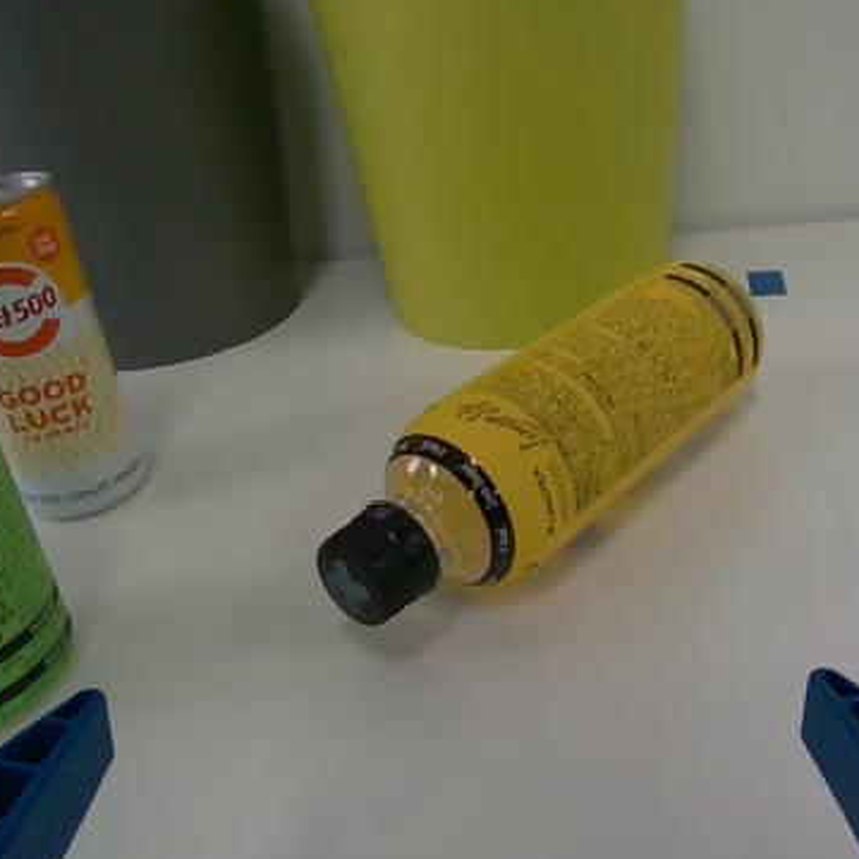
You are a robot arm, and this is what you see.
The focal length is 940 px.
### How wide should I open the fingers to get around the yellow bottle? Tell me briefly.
The yellow bottle is approximately 62 mm in width.

